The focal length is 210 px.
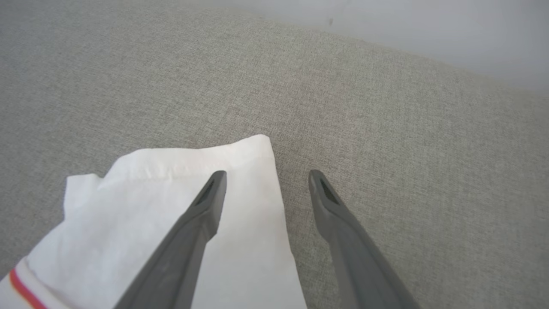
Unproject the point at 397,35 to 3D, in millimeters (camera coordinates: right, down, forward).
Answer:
(164, -155, 272)

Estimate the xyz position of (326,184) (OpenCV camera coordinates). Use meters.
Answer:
(0.024, 0.014, 0.094)

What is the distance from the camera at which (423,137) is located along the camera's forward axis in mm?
133

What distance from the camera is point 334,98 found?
14.3 centimetres

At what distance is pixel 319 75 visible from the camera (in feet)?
0.500

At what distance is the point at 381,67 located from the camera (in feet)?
0.523

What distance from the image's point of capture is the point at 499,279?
3.99 inches

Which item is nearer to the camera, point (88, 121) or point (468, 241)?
point (468, 241)

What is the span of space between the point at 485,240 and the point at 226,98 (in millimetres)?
173

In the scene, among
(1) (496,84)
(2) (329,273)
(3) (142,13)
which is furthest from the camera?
(3) (142,13)

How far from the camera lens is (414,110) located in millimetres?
142

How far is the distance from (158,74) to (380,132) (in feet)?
0.514

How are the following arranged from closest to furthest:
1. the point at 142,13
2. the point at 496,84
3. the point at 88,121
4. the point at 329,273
the point at 329,273 → the point at 88,121 → the point at 496,84 → the point at 142,13

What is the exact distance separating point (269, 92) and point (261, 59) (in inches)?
1.29

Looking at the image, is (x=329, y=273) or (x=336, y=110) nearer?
(x=329, y=273)

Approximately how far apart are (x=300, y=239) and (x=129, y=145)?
0.374ft

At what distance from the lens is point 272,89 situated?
5.71 inches

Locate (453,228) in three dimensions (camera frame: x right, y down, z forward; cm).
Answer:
(9.8, 4.1, 11.1)

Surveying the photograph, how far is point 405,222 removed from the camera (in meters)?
0.112

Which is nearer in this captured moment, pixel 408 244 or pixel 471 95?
pixel 408 244

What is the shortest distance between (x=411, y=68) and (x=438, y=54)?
0.564ft

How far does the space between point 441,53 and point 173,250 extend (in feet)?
1.193

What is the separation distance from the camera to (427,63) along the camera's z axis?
0.540 feet
